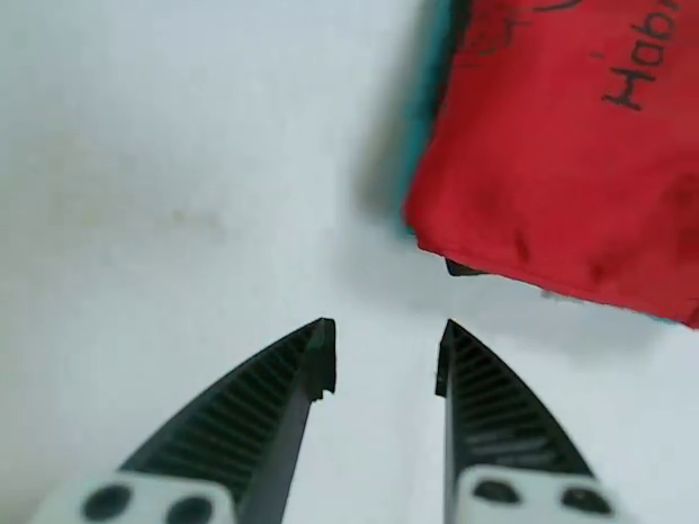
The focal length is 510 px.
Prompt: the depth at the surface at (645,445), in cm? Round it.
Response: approximately 25 cm

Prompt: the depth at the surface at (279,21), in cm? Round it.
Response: approximately 25 cm

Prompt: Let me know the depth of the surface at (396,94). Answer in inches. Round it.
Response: approximately 10 in

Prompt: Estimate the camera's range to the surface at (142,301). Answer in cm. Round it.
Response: approximately 24 cm

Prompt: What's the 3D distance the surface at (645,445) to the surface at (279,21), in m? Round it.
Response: approximately 0.28 m

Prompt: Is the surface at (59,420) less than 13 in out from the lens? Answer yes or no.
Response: yes

